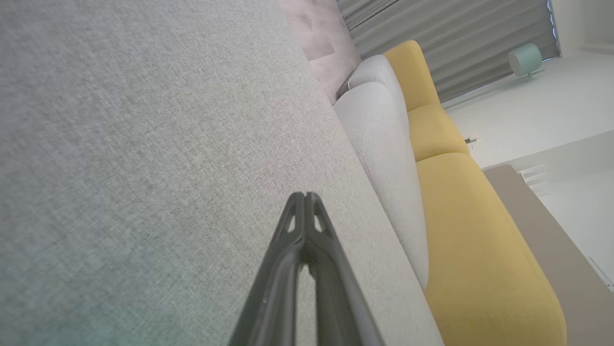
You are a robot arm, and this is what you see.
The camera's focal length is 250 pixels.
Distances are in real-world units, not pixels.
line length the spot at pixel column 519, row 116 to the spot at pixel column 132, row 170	111.3 in
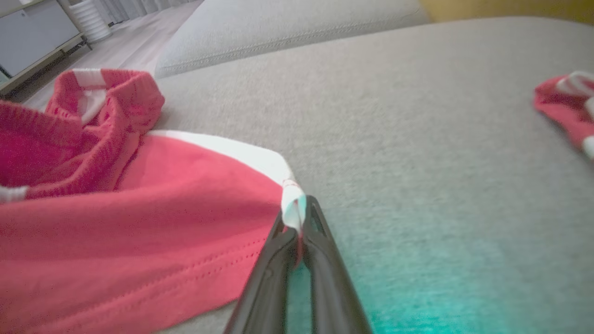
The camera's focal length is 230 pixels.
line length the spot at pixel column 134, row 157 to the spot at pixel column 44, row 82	105.6 in
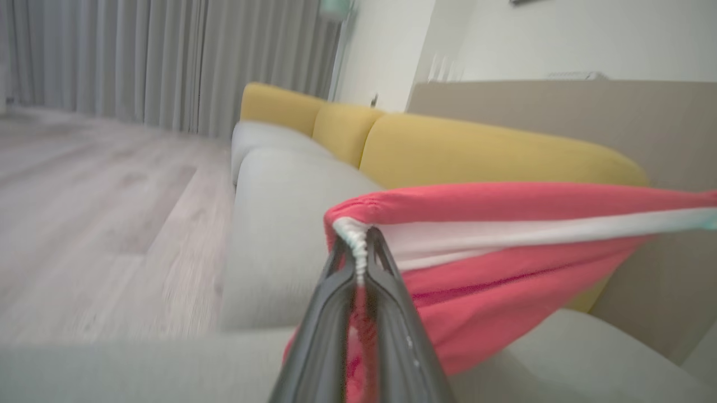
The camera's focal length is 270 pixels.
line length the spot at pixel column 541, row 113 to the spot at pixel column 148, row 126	135.8 in
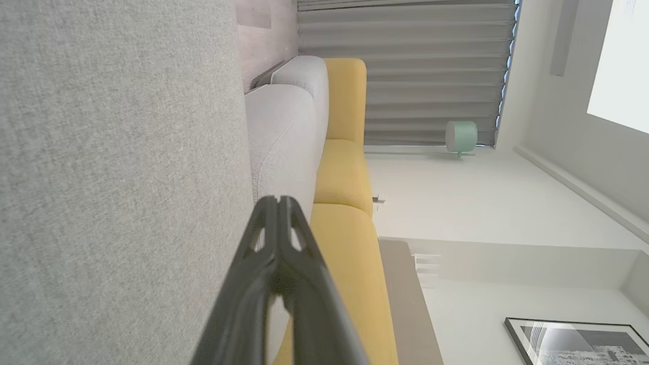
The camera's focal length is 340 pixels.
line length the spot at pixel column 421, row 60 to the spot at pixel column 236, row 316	151.1 in
